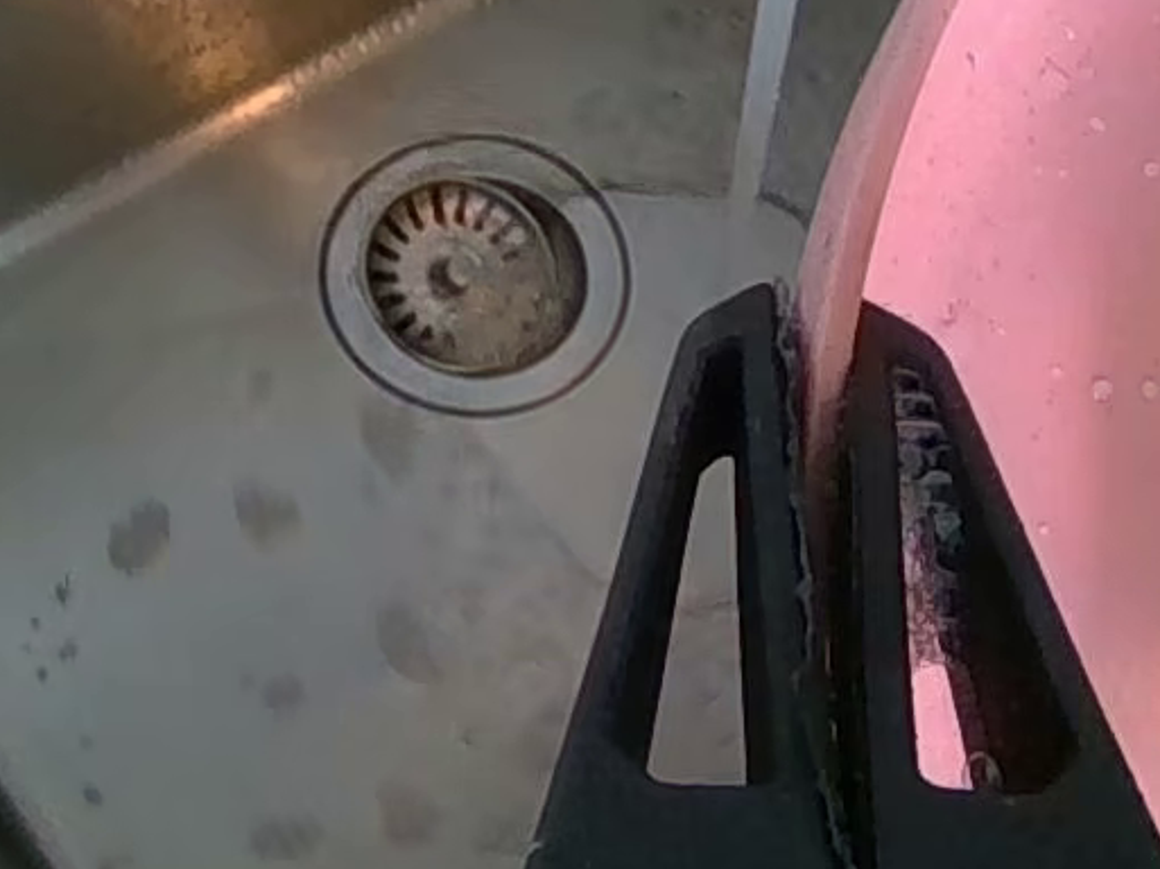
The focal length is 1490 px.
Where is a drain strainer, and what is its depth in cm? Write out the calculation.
Pixel: (478, 238)
Edge pixels: (322, 274), (625, 274)
Size in pixels = 625 - 322 = 303 px
True size ~ 11.6 cm
Distance = focal length * true size / size in pixels = 1490 * 11.6 / 303 = 57.0 cm
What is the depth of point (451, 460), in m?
0.546
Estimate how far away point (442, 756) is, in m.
0.506
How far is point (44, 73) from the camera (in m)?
0.500
